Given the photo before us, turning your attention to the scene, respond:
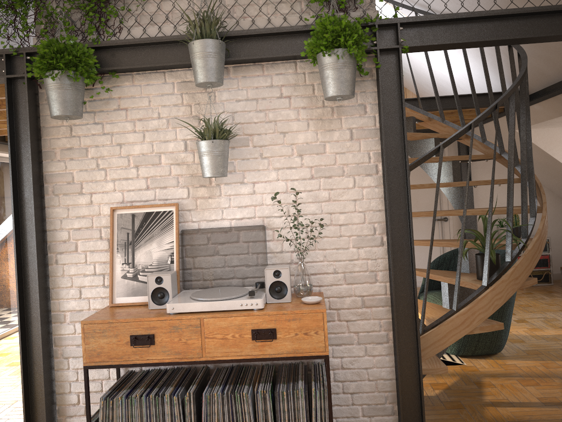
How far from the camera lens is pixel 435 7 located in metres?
4.80

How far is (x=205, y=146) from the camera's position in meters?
2.68

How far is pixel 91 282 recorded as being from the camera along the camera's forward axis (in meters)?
2.97

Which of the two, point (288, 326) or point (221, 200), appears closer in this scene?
point (288, 326)

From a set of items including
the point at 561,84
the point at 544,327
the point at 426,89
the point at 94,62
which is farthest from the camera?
the point at 426,89

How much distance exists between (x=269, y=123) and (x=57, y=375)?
201 cm

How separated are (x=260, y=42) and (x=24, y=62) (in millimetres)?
1418

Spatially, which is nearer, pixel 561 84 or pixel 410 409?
pixel 410 409

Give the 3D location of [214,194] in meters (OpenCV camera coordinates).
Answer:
(-0.40, 0.03, 2.94)

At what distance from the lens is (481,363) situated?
418 centimetres

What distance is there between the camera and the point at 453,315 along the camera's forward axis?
304 centimetres

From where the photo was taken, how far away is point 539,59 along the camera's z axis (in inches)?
174

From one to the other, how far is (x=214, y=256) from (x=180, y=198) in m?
0.41

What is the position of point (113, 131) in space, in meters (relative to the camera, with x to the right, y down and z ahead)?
(-1.02, -0.36, 2.97)

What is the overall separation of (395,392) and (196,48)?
2290 mm

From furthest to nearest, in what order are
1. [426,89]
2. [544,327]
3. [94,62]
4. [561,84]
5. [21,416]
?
[426,89], [544,327], [561,84], [21,416], [94,62]

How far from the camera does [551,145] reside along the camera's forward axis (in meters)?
6.23

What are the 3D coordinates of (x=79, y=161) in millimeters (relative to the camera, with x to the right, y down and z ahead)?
(-1233, -178, 2980)

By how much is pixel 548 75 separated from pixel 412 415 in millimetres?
3433

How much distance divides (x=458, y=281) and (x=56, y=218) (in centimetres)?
252

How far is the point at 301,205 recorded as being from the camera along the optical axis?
291 cm

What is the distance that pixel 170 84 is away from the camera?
2.95 meters

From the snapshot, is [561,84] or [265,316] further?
[561,84]
